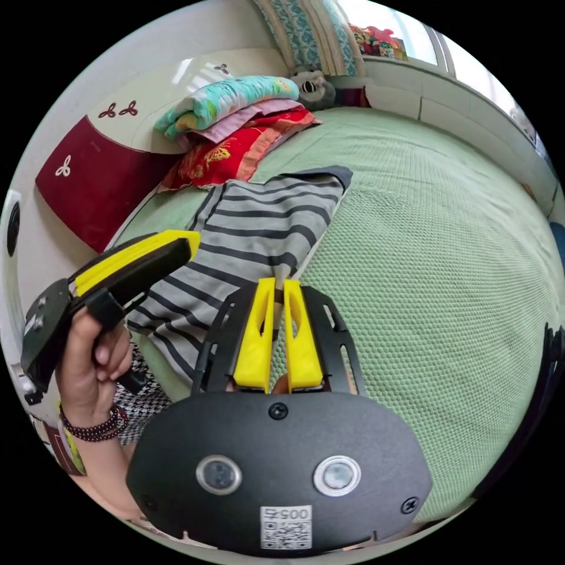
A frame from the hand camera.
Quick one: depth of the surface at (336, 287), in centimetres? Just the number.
20.1
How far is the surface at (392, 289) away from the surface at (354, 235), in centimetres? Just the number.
9.6
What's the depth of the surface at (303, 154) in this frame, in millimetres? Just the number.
393
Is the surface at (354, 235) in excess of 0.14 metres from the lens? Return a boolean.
true
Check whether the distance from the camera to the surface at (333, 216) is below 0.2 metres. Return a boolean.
false
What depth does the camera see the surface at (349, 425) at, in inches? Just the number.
1.6
